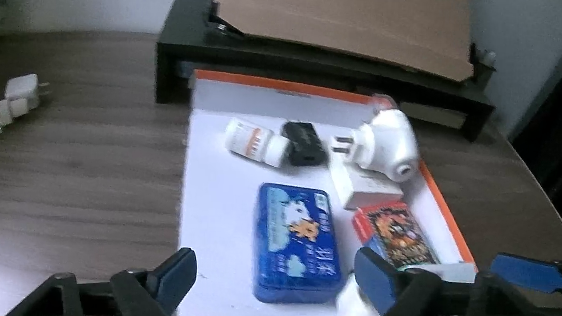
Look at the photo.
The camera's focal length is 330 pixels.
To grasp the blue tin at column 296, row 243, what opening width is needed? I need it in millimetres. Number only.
59
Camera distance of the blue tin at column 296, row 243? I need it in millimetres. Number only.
226
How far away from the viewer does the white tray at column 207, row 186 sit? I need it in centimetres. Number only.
28.6
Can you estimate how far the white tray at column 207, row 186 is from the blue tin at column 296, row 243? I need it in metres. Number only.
0.103
